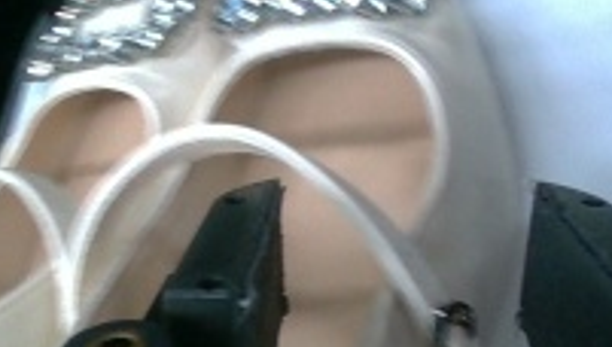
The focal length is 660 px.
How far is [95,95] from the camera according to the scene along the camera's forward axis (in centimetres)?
20.8

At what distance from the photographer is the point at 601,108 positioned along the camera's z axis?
0.521 ft

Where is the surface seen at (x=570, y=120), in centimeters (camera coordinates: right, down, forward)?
(6.6, -1.3, 16.3)

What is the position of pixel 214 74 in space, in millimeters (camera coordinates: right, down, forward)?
(-26, -28, 193)

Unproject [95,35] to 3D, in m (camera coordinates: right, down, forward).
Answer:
(-0.063, -0.042, 0.206)

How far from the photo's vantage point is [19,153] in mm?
200

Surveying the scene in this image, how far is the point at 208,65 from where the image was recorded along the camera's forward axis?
0.194 metres

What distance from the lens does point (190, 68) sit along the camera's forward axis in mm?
194

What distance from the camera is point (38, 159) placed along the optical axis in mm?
204

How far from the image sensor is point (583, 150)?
158mm

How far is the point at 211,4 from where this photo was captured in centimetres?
20.3

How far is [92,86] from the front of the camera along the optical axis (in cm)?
19.7
